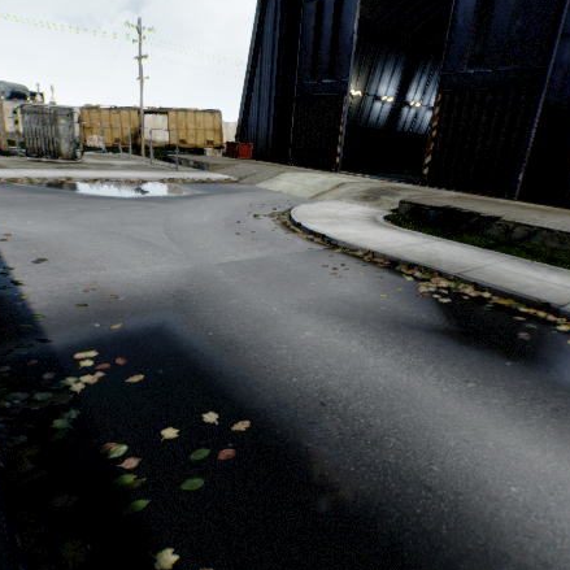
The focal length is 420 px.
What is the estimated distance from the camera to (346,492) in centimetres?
312

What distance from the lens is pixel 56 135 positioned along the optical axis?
2178 centimetres

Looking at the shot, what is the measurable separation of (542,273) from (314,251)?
481cm

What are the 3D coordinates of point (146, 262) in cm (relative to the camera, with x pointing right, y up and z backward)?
(-267, 42, -789)

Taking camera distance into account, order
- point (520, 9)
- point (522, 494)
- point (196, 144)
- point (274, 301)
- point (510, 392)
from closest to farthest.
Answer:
point (522, 494) → point (510, 392) → point (274, 301) → point (520, 9) → point (196, 144)

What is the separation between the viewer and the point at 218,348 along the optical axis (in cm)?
501

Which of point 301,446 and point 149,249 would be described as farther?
point 149,249

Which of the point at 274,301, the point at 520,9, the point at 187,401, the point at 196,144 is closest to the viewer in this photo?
the point at 187,401

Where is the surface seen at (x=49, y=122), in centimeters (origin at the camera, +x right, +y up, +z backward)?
(-1212, 834, -2108)

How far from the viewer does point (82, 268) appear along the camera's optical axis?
7316 millimetres

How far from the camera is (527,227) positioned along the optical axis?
11816 mm

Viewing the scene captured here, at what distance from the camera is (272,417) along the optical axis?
152 inches

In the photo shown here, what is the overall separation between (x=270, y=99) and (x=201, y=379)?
28.3 m

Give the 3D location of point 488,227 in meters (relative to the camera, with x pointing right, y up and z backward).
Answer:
(6.12, 1.72, -12.64)

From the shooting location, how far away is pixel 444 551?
274cm

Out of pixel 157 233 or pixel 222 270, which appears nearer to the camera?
pixel 222 270

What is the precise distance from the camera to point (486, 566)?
8.75 feet

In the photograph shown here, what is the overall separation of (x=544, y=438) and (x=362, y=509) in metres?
2.11

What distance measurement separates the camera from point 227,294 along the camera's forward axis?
6724mm

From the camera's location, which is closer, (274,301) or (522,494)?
(522,494)

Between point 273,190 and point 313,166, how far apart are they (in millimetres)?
7227

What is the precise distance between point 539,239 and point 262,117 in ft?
75.3

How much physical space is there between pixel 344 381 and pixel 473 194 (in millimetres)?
16978
